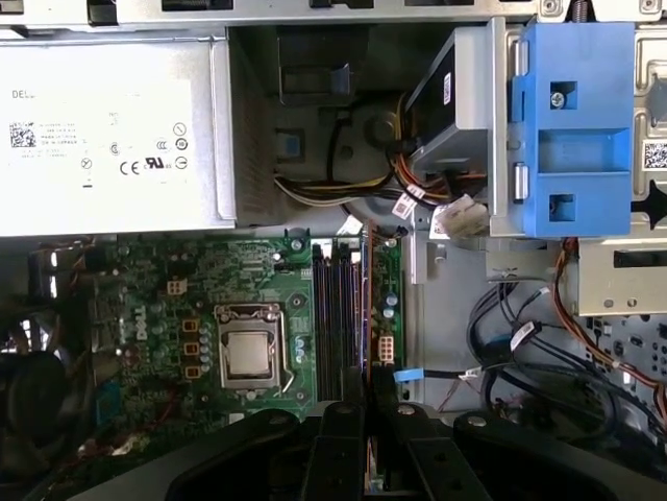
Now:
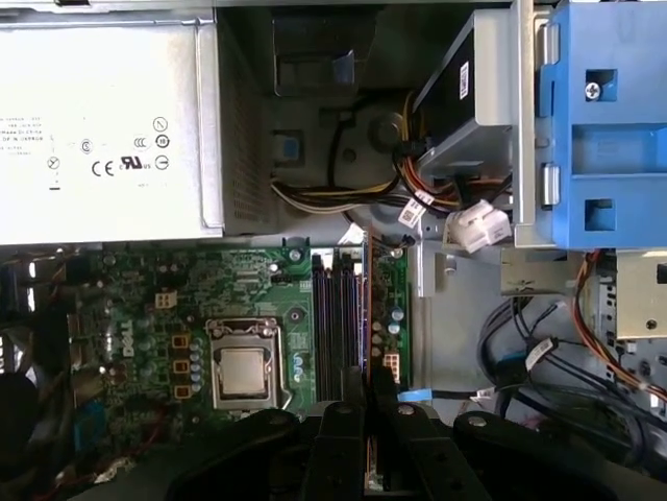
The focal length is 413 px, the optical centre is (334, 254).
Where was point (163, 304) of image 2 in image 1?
[174, 291]
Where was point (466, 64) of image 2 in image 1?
[448, 75]
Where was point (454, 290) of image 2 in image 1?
[445, 277]
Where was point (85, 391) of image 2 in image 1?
[104, 371]
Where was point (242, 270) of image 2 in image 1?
[247, 259]
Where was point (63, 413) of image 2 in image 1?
[85, 390]
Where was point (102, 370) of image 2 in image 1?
[118, 352]
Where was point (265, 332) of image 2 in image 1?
[269, 316]
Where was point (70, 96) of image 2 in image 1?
[100, 104]
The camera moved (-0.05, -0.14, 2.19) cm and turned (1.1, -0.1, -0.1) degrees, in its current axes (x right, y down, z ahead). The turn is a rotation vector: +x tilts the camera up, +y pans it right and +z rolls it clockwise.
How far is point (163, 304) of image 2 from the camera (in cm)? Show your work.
Match in image 1: (174, 291)
Lens distortion: small
Corrected for the turn = (174, 291) rotated by (-1.1, 0.1, 0.1) degrees = (174, 299)
Parallax in x = 174 - 163 = 11 px
Pixels from centre = 174 - 334 = -160 px
Depth = (focal length * move right - pixels from centre * move ahead) / parallax = (413 * (-0.05) - (-160) * 2.19) / 11 = (-20.65 - (-350.4)) / 11 = 329.75 / 11 = 30.0 cm
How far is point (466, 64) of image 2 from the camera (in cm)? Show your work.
Match in image 1: (448, 75)
Lens distortion: small
Corrected for the turn = (448, 75) rotated by (-1.1, 0.1, 0.1) degrees = (448, 84)
Parallax in y = 84 - 64 = 20 px
Pixels from centre = 84 - 254 = -170 px
Depth = (focal length * move down - pixels from centre * move ahead) / parallax = (413 * (-0.14) - (-170) * 2.19) / 20 = (-57.82 - (-372.3)) / 20 = 314.48 / 20 = 15.7 cm
